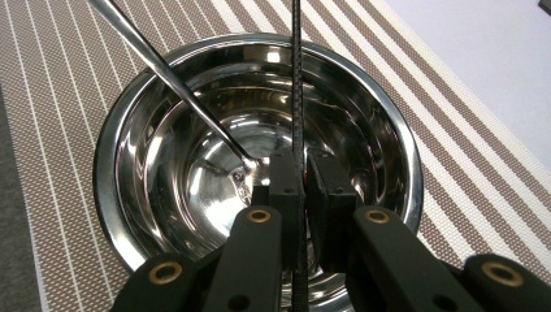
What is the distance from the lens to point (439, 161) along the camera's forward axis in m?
0.19

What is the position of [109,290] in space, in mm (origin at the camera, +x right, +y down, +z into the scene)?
(-80, 65, 134)

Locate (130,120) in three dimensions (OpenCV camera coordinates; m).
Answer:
(-0.062, -0.015, 0.121)

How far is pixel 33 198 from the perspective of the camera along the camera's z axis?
0.15 meters

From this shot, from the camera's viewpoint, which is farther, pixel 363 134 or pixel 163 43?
pixel 163 43

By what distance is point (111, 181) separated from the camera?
10.6cm

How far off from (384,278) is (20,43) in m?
0.26

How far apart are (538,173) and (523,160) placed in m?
0.01

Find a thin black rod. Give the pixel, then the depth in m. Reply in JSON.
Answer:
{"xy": [296, 78], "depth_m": 0.119}

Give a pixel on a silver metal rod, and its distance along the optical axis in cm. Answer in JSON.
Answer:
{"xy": [176, 81], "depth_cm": 13.2}

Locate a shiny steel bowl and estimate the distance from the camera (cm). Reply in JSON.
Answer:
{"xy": [195, 161], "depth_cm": 15.9}

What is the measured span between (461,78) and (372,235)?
0.23 m

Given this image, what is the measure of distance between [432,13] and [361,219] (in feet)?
0.91

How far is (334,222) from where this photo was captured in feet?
0.25

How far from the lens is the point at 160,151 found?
14.0 centimetres

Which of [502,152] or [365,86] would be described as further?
[502,152]

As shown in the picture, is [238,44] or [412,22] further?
[412,22]

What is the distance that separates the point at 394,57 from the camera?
0.23 m

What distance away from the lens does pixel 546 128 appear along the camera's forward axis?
0.22 m

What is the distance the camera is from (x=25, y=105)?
6.77 inches
